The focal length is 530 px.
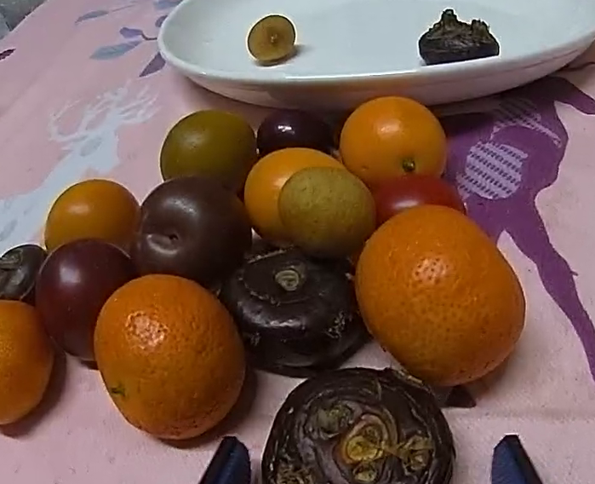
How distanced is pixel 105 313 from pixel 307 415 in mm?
60

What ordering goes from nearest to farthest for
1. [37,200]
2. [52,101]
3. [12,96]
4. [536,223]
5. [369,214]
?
1. [369,214]
2. [536,223]
3. [37,200]
4. [52,101]
5. [12,96]

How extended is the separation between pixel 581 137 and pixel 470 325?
13.0 centimetres

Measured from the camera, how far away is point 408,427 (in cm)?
10.5

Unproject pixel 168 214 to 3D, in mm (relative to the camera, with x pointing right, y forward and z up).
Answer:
(-40, 158, 9)

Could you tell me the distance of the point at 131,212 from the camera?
0.19 m

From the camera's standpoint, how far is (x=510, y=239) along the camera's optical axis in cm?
16.4

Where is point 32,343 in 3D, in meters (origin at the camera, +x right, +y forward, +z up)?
(-0.086, 0.152, -0.029)

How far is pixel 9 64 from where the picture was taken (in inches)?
17.98

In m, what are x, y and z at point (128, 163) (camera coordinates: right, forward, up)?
(-0.085, 0.253, 0.041)

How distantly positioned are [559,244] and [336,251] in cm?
7.6

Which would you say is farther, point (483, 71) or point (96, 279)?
point (483, 71)

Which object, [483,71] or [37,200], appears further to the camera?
[37,200]

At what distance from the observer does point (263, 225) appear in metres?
0.17

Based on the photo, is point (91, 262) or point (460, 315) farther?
point (91, 262)

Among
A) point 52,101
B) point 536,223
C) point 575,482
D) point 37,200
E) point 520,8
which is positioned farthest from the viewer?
point 52,101

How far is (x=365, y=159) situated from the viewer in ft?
0.56

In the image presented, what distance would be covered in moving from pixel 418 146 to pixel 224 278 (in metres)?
0.07

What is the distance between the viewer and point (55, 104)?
1.114 ft

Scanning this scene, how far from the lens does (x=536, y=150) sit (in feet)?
0.62

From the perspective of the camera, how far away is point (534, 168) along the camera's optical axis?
0.18 meters

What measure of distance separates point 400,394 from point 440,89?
0.13 m

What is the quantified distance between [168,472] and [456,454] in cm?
7.8
